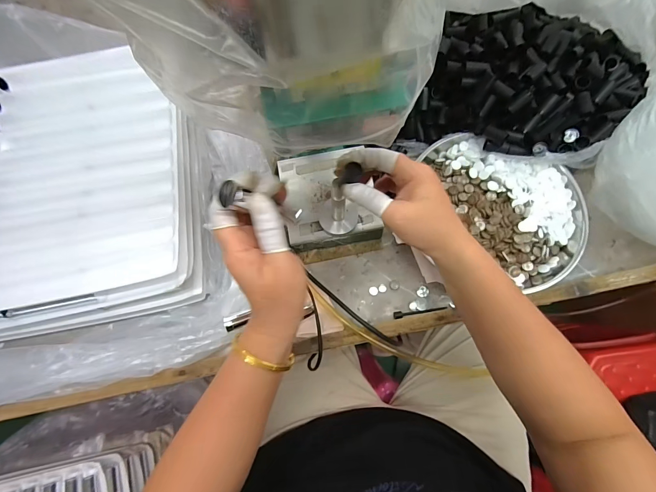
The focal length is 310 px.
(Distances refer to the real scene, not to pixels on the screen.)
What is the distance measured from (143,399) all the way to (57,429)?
0.474 feet

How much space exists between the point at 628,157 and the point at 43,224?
26.61 inches

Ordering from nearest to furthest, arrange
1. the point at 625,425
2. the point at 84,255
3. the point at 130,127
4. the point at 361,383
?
the point at 625,425 < the point at 84,255 < the point at 130,127 < the point at 361,383

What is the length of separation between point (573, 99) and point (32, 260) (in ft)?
2.237

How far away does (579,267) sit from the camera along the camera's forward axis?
16.51 inches

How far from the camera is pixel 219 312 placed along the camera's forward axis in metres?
0.389

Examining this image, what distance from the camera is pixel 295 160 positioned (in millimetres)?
432

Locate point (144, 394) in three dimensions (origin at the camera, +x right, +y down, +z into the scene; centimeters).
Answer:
(-37.9, 30.8, 65.7)

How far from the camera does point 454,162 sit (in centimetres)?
43.4

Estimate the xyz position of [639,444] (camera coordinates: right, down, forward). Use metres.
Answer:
(0.248, 0.158, 0.251)

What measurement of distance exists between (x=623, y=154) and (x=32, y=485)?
35.78 inches

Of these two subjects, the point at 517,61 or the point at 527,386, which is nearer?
the point at 527,386

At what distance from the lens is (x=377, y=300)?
1.377 feet

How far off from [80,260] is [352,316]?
31.2 centimetres

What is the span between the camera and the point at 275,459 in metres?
0.334

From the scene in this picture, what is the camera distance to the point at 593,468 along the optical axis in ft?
0.789

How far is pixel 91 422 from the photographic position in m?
0.595

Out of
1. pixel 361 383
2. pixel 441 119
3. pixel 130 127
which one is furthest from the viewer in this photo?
pixel 361 383

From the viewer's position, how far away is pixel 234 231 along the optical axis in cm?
24.1

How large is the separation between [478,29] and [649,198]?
0.325 metres

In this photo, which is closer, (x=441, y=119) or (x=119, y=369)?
(x=119, y=369)

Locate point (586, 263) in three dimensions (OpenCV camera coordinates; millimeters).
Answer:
(347, 23, 421)

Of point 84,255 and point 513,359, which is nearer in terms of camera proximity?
point 513,359
